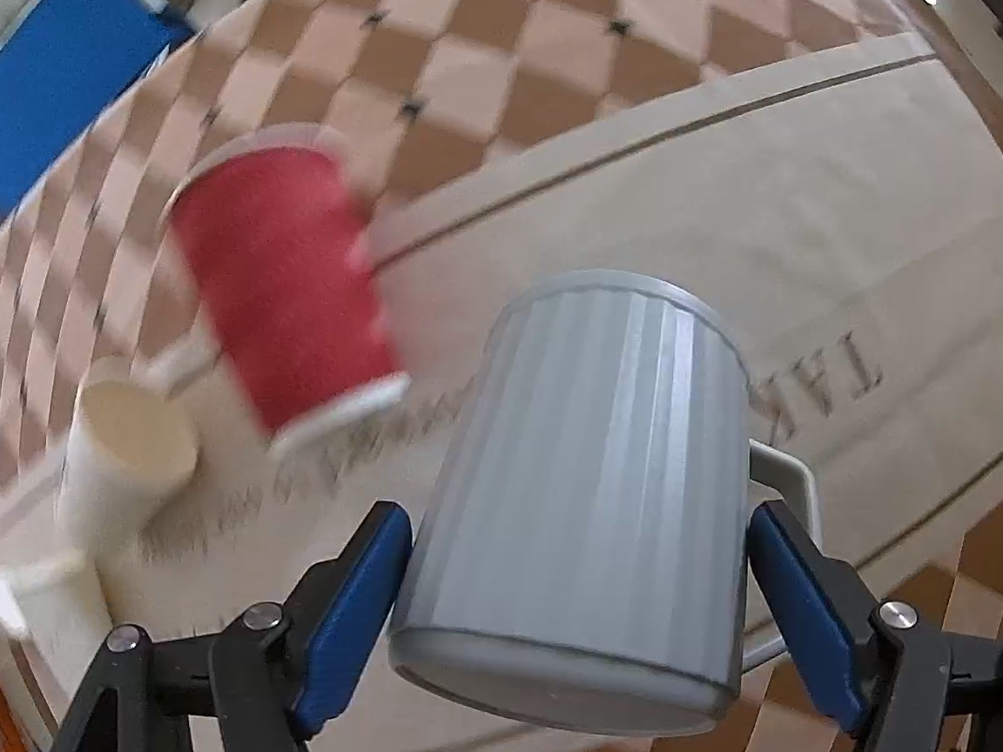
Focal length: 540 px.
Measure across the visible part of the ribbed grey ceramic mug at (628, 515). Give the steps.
Physical span ≈ 6.6 cm
Edges: (447, 450), (744, 557)
Apparent span = √((744 − 447)² + (557 − 450)²) = 316 px
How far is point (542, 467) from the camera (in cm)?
9.8
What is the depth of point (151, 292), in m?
0.244
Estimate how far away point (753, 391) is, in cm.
23.2
